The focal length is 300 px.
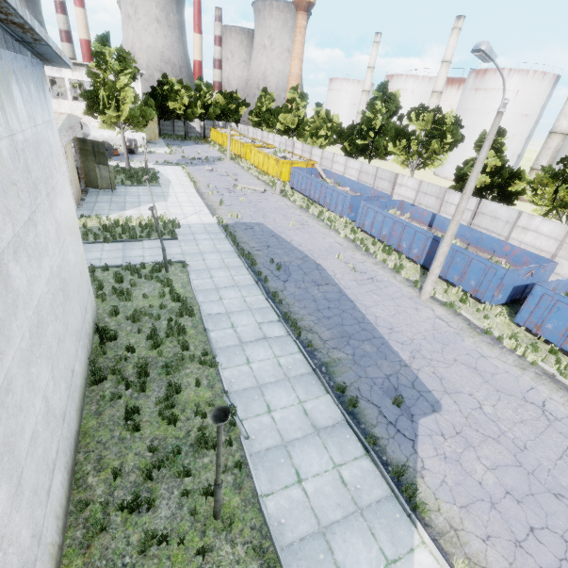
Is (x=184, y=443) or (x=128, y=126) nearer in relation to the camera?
(x=184, y=443)

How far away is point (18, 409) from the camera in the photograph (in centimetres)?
450

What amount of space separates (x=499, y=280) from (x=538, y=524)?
35.1 feet

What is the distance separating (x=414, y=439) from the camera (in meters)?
8.59

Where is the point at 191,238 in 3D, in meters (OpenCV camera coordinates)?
(-5.80, -2.85, 18.77)

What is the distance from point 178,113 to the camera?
58404 millimetres

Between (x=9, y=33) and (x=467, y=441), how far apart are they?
1420cm

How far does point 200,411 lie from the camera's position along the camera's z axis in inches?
330

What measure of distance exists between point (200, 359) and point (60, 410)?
404cm

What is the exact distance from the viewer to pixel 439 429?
906 centimetres

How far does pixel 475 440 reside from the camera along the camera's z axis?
29.1ft

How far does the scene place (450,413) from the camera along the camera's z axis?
9.59 m

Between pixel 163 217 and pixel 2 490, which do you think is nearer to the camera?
pixel 2 490

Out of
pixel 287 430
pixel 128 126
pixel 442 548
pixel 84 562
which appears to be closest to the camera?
pixel 84 562

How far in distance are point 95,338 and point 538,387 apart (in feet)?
52.2

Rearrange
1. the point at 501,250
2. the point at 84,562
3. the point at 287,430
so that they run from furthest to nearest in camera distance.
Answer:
the point at 501,250
the point at 287,430
the point at 84,562

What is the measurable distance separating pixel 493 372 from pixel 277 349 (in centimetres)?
819

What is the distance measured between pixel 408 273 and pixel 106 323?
15.4 meters

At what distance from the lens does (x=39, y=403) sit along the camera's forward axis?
5269 mm

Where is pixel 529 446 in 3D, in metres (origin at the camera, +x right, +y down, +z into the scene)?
(7.13, 4.72, 8.93)

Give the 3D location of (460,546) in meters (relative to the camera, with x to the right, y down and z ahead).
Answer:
(3.76, 5.61, 6.59)

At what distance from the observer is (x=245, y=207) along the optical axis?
84.7 feet

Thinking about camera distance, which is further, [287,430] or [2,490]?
[287,430]
